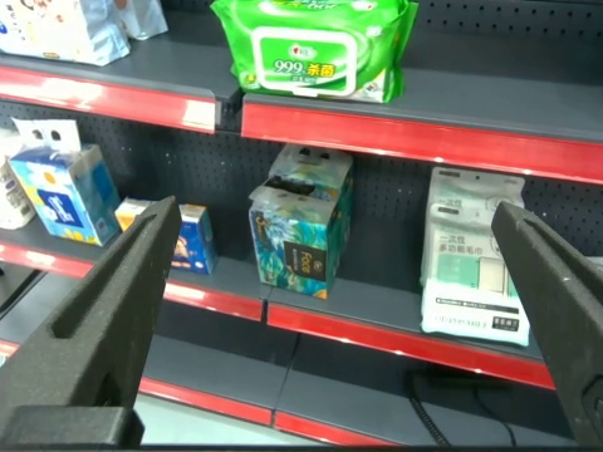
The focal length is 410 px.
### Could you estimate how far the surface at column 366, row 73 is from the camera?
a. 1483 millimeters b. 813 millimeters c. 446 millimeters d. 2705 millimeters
c

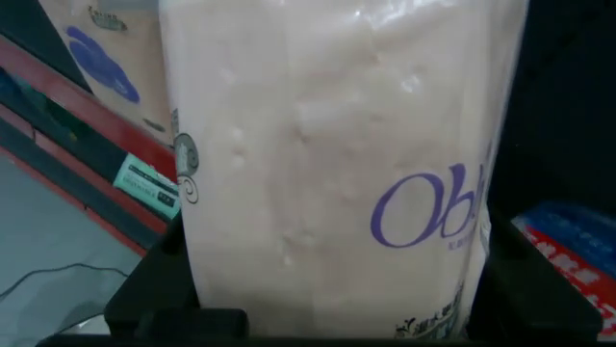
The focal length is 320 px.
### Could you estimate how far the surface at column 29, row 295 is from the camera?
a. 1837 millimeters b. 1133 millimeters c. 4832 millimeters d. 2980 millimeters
b

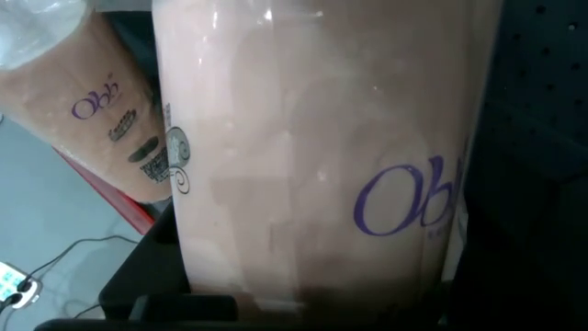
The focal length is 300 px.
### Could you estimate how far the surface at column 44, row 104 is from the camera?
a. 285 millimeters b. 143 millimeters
b

